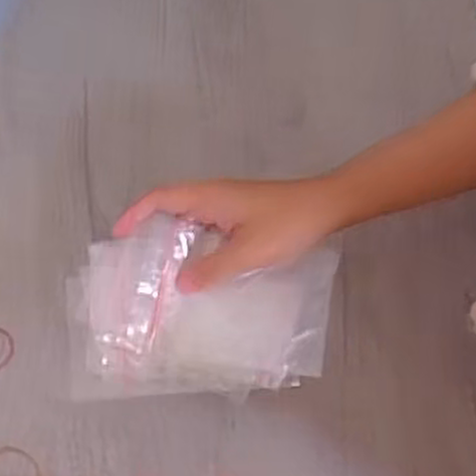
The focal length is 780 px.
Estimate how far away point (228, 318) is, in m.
0.47
